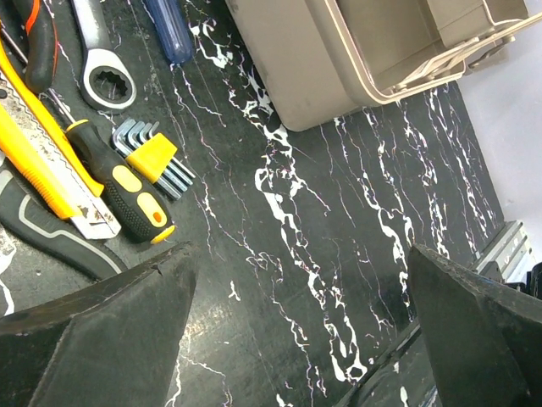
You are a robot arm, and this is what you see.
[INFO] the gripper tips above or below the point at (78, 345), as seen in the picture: Above
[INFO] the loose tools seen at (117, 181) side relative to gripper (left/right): Left
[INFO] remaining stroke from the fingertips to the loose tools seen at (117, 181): 0.066 metres
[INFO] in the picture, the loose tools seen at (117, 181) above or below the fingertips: Above
